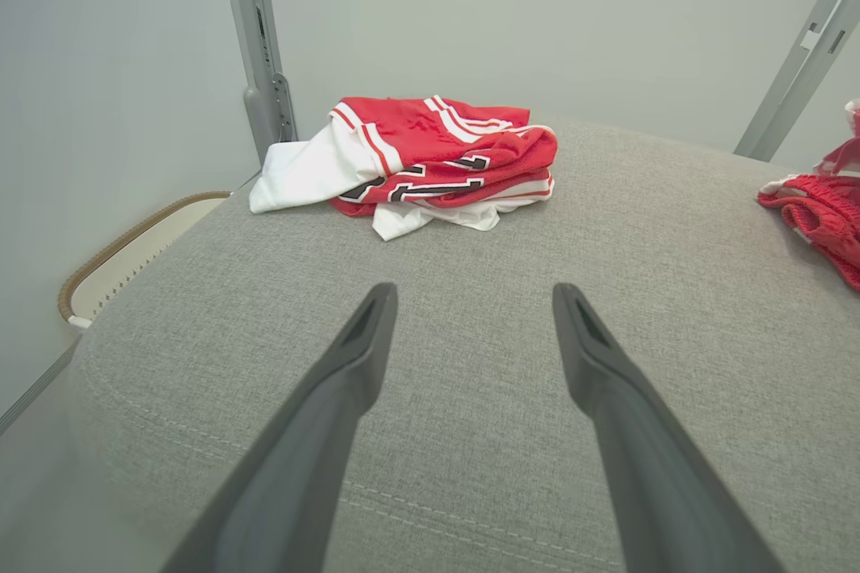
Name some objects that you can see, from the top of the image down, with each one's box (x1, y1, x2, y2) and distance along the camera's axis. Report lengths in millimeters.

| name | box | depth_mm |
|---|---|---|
| grey metal post | [231, 0, 297, 163] | 824 |
| folded red jersey | [330, 96, 557, 216] | 270 |
| white woven basket | [58, 192, 230, 330] | 485 |

